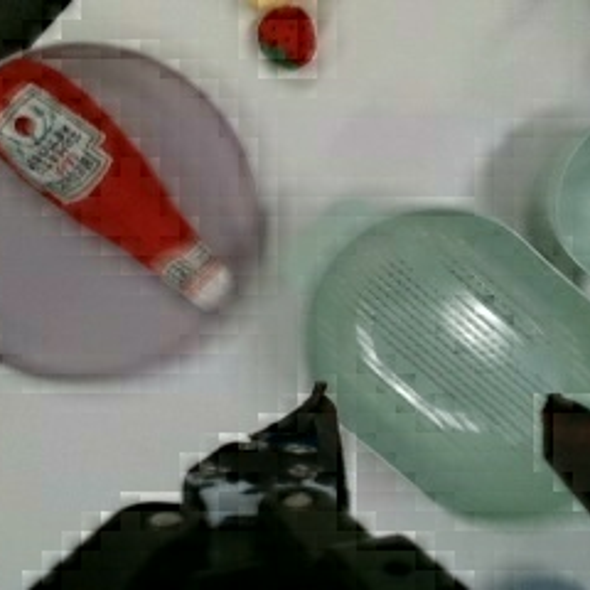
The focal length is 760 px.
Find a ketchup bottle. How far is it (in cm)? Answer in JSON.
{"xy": [47, 129], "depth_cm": 50.0}
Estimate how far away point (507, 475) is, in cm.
54.1
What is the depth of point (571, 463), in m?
0.164
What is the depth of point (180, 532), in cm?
10.1
